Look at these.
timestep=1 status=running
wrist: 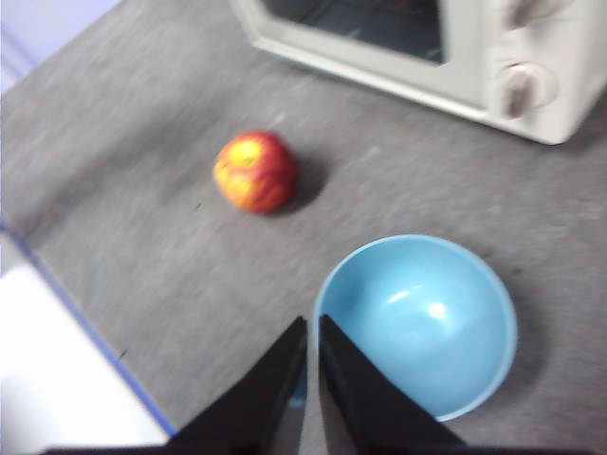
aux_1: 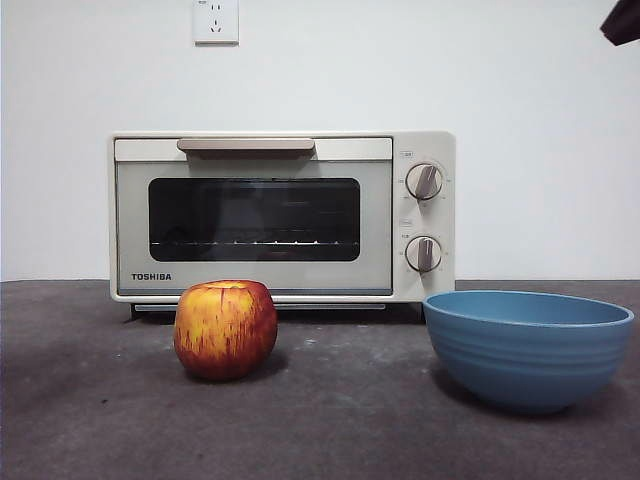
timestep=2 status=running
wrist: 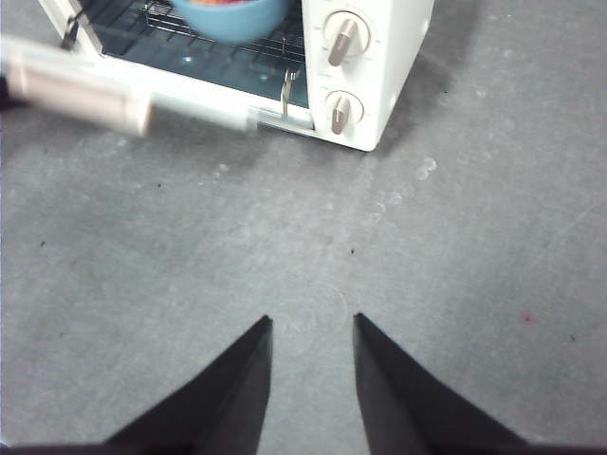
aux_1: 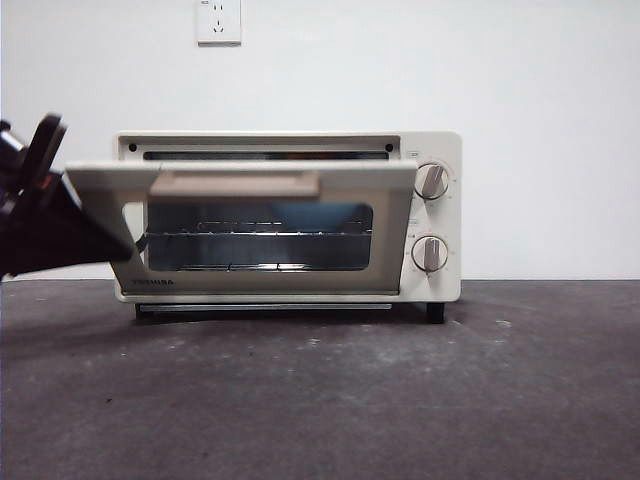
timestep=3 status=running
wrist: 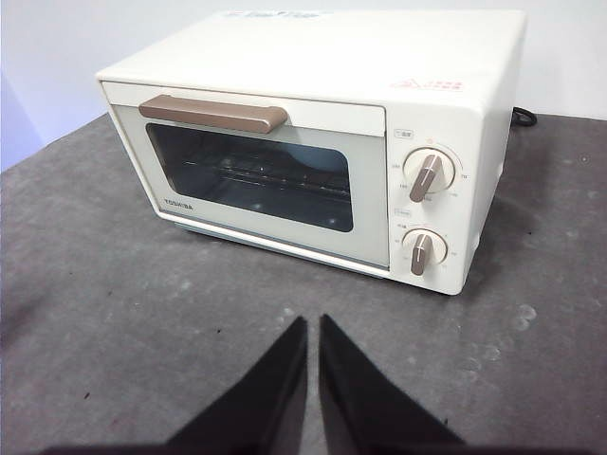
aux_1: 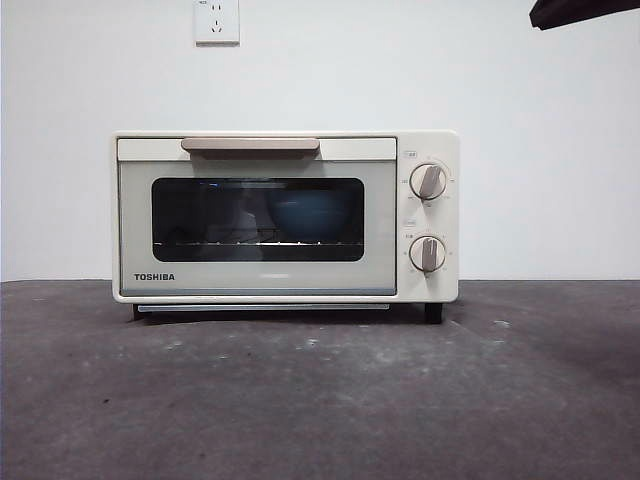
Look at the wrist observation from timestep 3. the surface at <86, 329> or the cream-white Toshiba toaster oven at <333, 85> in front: The cream-white Toshiba toaster oven at <333, 85>
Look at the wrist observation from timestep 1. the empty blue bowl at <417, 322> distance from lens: 0.316 m
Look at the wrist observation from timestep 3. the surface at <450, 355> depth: 0.360 m
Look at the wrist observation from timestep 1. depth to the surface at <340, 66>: 0.438 m
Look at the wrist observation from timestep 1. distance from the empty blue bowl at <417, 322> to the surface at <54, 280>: 0.370 m
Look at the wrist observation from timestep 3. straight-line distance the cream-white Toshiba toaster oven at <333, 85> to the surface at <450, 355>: 0.239 m
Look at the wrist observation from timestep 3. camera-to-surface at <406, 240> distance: 0.355 m
